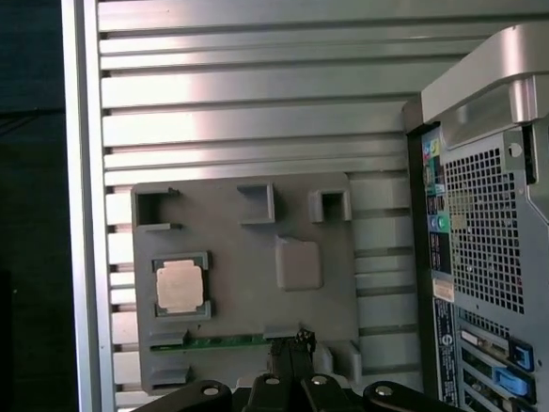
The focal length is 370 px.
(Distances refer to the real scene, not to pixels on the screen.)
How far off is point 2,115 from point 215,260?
1.004 meters

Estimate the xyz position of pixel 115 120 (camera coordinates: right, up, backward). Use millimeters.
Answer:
(-163, 87, -376)

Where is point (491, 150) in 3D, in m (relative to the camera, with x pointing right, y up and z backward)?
(0.153, 0.039, -0.265)

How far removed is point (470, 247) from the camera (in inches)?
11.84

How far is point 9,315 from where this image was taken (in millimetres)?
1161

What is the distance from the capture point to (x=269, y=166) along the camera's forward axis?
38.1cm

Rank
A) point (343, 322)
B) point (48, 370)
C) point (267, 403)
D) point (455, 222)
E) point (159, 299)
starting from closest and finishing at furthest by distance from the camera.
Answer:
point (267, 403) < point (455, 222) < point (159, 299) < point (343, 322) < point (48, 370)

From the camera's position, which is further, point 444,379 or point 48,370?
point 48,370

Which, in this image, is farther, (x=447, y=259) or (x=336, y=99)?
(x=336, y=99)

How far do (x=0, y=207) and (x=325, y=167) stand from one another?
124.1 centimetres

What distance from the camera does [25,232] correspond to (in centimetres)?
118.2

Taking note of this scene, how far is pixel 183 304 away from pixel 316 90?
25.0 cm

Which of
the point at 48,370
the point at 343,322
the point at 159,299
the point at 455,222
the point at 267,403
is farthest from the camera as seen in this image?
the point at 48,370

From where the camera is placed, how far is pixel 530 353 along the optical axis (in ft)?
0.764

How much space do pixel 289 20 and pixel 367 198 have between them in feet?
0.662

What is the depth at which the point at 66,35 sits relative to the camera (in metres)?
0.377

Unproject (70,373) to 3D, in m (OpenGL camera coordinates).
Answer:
(-0.652, -0.538, -1.162)

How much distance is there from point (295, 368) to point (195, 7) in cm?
37.5

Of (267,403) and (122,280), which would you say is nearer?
(267,403)

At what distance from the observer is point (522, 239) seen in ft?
0.778

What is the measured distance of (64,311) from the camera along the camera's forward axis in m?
1.170

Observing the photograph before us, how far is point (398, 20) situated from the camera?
0.393 meters

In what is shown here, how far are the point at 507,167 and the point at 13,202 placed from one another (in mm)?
1379
